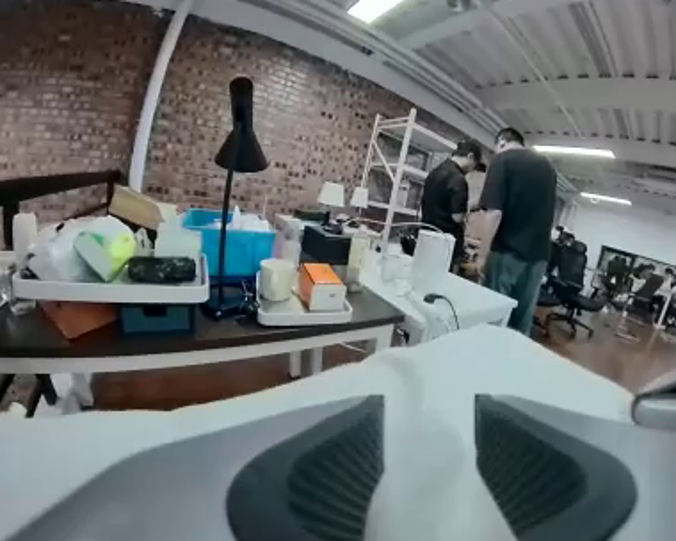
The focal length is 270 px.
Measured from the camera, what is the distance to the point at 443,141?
2542 millimetres

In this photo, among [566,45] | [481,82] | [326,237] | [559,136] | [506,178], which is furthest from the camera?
[559,136]

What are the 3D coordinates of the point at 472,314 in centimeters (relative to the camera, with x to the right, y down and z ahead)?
(44.0, 15.1, 81.4)

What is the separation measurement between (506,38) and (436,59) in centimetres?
96.9

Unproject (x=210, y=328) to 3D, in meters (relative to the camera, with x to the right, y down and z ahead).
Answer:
(-0.269, 0.118, 0.572)

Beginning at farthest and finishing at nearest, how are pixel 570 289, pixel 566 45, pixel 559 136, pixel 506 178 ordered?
1. pixel 559 136
2. pixel 570 289
3. pixel 566 45
4. pixel 506 178

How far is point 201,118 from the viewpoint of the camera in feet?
7.132

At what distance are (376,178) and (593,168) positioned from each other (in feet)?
14.496

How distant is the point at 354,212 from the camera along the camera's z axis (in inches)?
117.27

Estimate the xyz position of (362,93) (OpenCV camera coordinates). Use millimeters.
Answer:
(161, -1914, 2635)

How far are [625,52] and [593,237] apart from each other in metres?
4.596

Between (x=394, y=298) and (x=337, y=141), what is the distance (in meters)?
2.378

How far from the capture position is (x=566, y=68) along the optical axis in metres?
1.713

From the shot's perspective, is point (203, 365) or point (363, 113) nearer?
point (203, 365)

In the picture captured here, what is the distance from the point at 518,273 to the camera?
1174 millimetres

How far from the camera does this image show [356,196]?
2389mm

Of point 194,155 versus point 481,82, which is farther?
point 481,82

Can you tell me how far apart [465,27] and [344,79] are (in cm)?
133.1

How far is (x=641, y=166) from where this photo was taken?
250.0 centimetres

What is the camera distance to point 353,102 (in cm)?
264.0

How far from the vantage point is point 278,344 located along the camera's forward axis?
612mm

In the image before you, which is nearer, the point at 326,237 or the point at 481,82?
the point at 326,237

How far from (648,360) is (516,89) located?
153.43 inches
